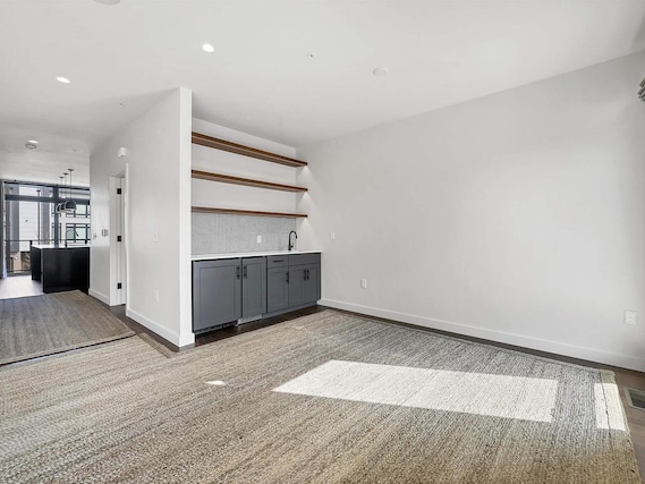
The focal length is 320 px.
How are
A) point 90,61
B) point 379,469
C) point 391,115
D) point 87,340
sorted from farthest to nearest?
point 391,115
point 87,340
point 90,61
point 379,469

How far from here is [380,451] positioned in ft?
5.50

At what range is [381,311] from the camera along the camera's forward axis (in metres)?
4.35

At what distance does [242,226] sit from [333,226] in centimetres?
137

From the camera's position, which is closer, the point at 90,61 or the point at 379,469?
the point at 379,469

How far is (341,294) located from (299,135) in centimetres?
246

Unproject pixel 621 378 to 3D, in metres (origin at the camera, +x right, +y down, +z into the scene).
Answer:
(2.35, 1.07, 2.54)

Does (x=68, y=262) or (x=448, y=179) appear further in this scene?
(x=68, y=262)

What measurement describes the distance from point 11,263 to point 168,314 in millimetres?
8620

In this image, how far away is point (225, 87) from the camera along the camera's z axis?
3218 mm

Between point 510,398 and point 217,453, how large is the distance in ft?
6.33

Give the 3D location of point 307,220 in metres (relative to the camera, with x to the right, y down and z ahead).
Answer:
(-0.24, -0.36, 5.32)

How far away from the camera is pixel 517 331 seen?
327 centimetres

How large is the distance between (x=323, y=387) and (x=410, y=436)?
749 millimetres

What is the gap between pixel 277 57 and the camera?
266 cm

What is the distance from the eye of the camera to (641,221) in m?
2.64

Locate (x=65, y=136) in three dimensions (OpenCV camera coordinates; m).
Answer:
(-3.84, -1.57, 4.78)

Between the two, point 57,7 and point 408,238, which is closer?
point 57,7

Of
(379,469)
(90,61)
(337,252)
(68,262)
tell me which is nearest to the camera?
(379,469)

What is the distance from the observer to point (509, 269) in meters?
3.31

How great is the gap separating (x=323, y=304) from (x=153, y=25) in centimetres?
394

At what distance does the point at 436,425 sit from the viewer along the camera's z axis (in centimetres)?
191

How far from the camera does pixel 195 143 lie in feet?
12.4
